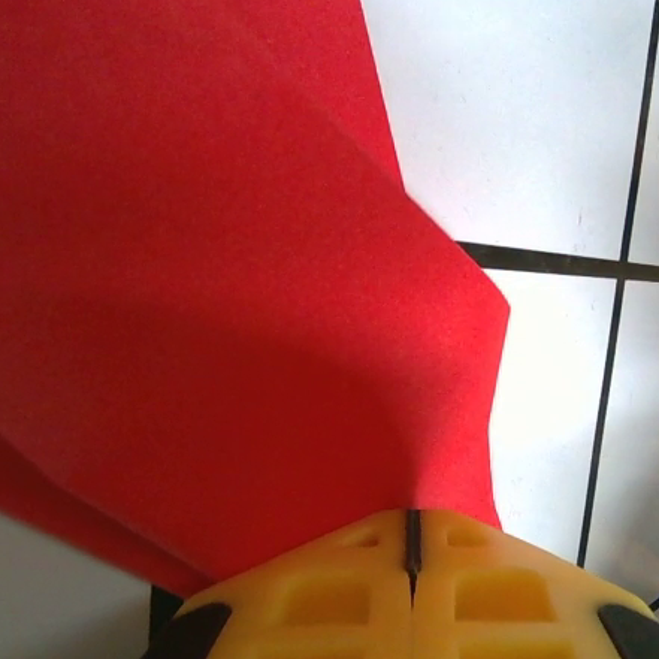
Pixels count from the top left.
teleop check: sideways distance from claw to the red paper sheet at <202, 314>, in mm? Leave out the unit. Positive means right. -24
